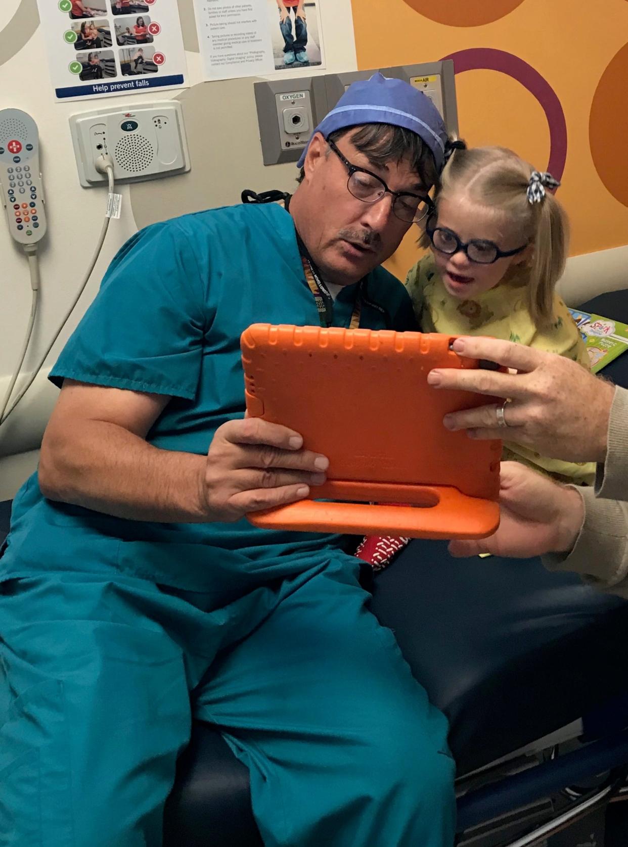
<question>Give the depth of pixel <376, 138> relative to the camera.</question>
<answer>~1.44 meters</answer>
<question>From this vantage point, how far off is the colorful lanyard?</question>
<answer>~1.50 meters</answer>
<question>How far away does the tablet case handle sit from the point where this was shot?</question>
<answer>~1.21 meters</answer>
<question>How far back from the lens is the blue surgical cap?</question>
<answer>~1.43 meters</answer>
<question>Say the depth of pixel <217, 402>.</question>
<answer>~1.44 meters</answer>
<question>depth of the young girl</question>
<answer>~1.58 meters</answer>
